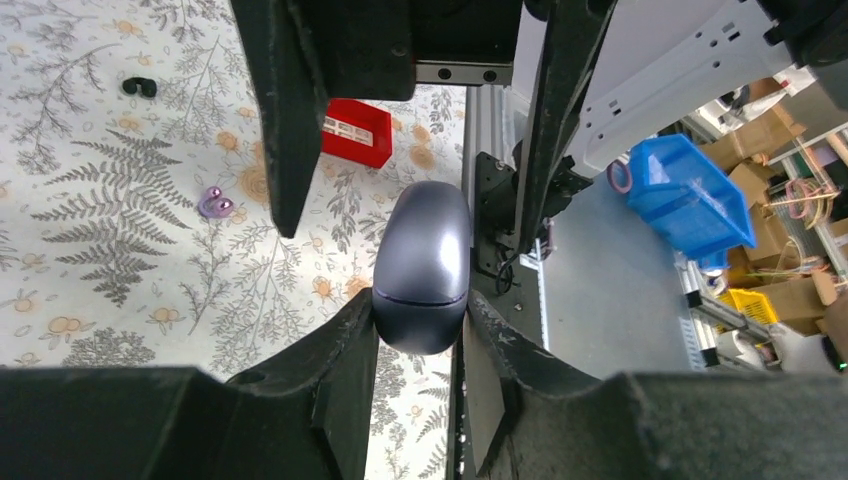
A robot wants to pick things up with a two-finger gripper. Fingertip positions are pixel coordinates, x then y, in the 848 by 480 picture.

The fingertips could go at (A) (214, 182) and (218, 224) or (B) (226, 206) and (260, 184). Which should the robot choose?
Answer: A

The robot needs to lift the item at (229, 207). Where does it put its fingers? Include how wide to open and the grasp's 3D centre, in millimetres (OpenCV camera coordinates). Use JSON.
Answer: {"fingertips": [[193, 226], [241, 187]], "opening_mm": 60, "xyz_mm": [-186, -35, 384]}

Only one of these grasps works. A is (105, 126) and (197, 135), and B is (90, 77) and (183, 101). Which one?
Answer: B

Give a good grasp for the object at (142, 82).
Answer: [[136, 104], [142, 75]]

